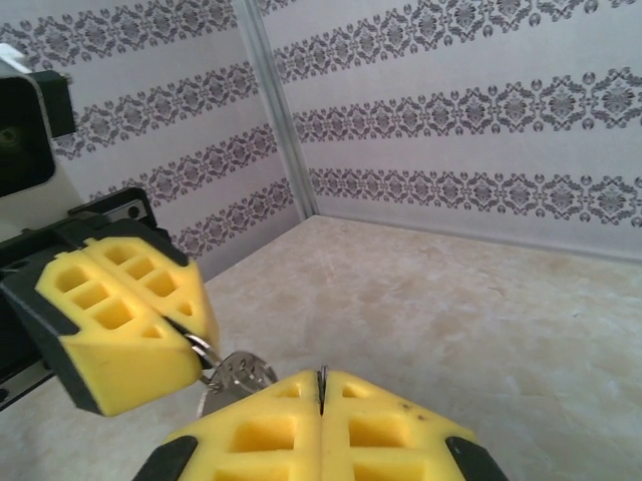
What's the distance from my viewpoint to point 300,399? 7.8 cm
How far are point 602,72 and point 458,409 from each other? 42.7 cm
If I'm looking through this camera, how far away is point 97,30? 65.2 cm
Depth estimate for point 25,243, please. 14.9 cm
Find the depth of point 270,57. 84.8 cm
